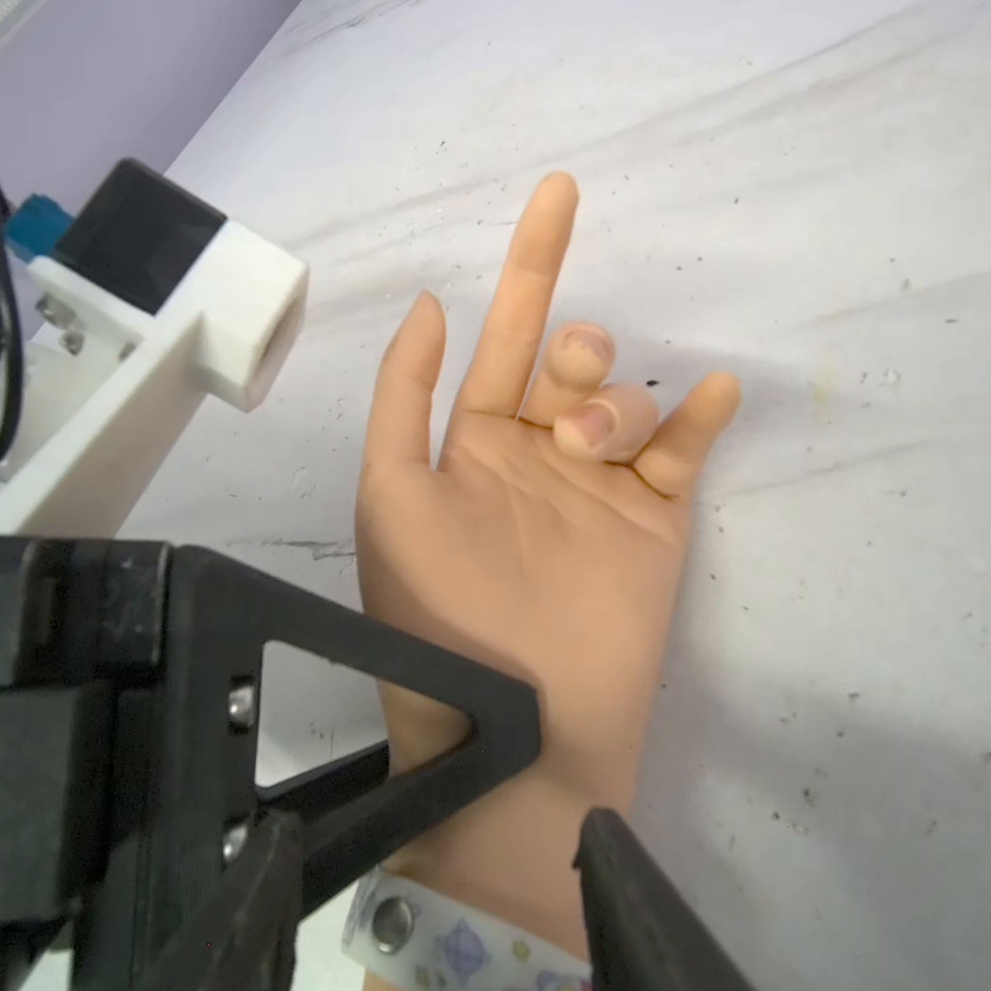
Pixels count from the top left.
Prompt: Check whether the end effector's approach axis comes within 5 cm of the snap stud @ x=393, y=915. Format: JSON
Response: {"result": true}

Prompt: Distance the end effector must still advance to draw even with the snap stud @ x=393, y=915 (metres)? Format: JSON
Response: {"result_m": 0.009}

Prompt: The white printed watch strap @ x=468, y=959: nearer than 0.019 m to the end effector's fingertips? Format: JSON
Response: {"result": false}

